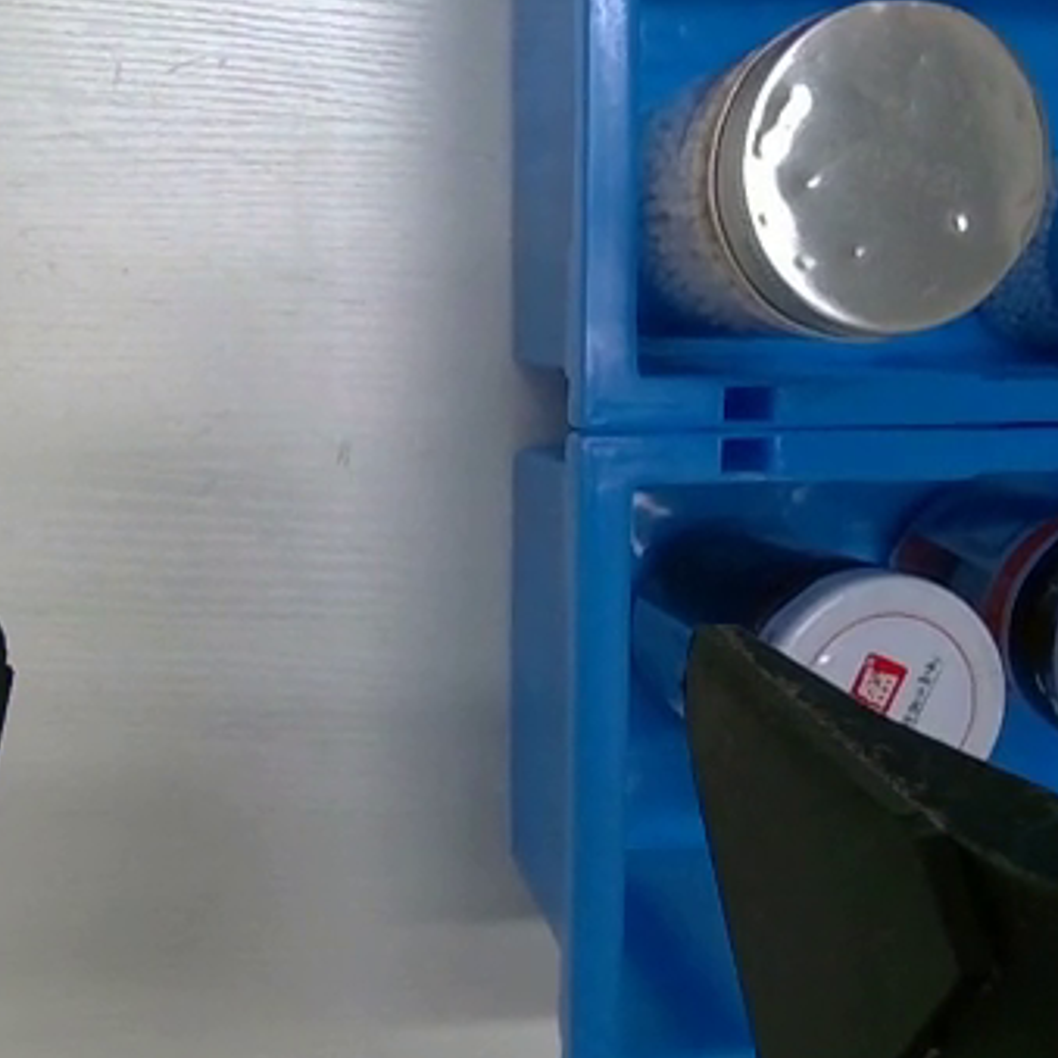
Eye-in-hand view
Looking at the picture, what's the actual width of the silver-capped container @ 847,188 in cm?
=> 7.1 cm.
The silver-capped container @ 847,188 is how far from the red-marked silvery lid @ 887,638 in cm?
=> 11.7 cm.
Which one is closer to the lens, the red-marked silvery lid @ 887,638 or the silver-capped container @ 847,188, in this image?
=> The silver-capped container.
